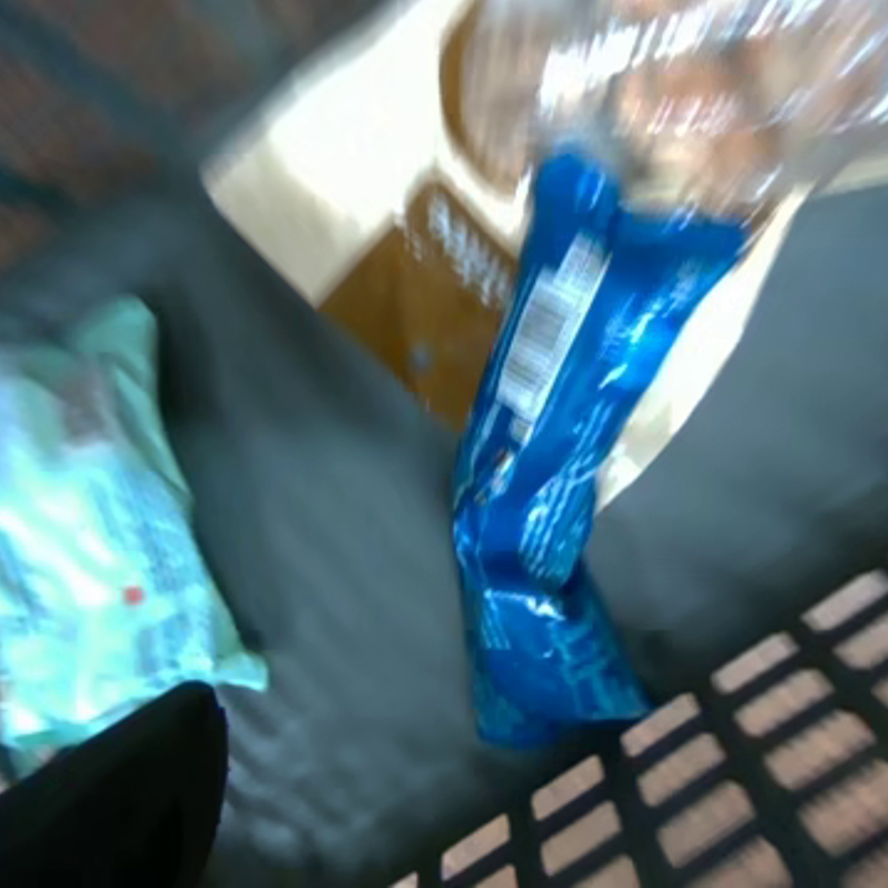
Q1. Should the hand be moved left or right to match up with the shiny blue packet located at (621,269)?
A1. Right, as far as I can tell.

Q2. Should the hand be moved left or right to match up with the pale green packet located at (26,450)?
A2. Left, as far as I can tell.

Q3. Tell me the gap between the fingertips and the barcode. Round it.
A3. 14 cm, roughly.

